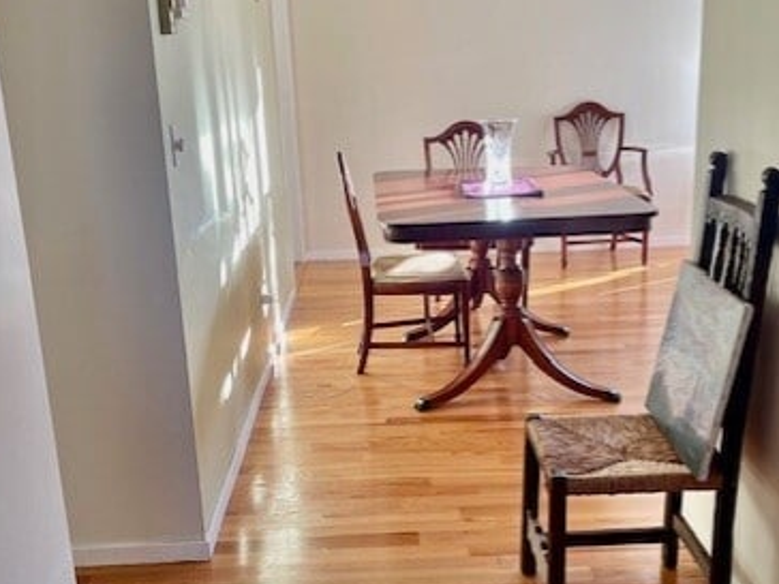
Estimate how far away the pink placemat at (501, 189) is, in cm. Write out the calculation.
Edges: (460, 189), (541, 188)
Actual span ≈ 32.9 cm
Span in the image = √((541 − 460)² + (189 − 188)²) = 81 px
Focal length ≈ 970 px
Depth = focal length × actual span / span in the image = 970 × 32.9 / 81 = 394.0 cm
